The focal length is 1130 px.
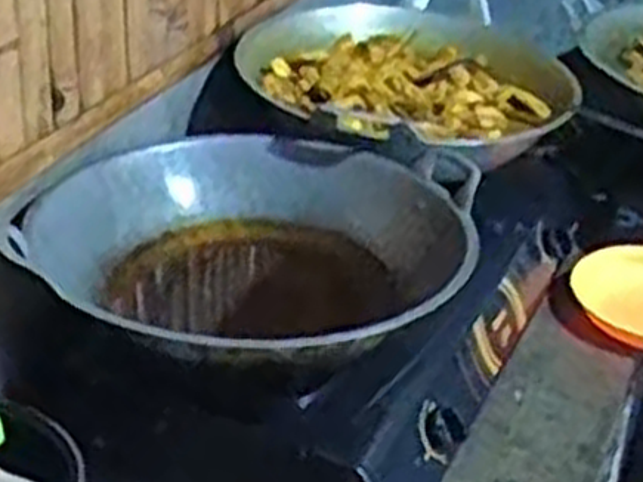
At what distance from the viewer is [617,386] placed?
4.873ft

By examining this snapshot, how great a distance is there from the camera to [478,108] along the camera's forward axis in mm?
1474

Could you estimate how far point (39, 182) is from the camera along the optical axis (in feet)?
3.773

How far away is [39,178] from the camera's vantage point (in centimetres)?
114.9

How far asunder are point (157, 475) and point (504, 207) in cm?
60.2

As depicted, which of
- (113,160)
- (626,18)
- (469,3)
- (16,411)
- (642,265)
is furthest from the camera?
(626,18)

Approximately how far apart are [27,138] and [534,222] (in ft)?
2.212

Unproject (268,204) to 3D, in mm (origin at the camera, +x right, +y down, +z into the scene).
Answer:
(-60, -41, 1280)

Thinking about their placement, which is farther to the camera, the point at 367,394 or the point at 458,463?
the point at 458,463

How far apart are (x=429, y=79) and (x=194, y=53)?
311mm

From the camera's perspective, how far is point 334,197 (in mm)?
1253

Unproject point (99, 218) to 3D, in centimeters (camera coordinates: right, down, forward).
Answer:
(-22.8, -2.4, 116.8)

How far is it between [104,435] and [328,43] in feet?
2.204

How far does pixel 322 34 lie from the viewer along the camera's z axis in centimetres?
156.4

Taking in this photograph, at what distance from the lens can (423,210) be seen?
3.948 feet

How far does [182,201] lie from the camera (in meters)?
1.224

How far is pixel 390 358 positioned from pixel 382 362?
0.035 ft

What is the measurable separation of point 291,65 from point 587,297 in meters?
0.497

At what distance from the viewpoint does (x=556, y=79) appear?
4.911 feet

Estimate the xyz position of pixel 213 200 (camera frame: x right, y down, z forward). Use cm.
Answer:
(-12.3, -4.6, 128.8)

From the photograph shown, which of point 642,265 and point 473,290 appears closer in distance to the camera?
point 473,290

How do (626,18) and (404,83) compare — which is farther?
(626,18)

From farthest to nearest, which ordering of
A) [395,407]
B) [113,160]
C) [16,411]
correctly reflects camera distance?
[113,160]
[395,407]
[16,411]
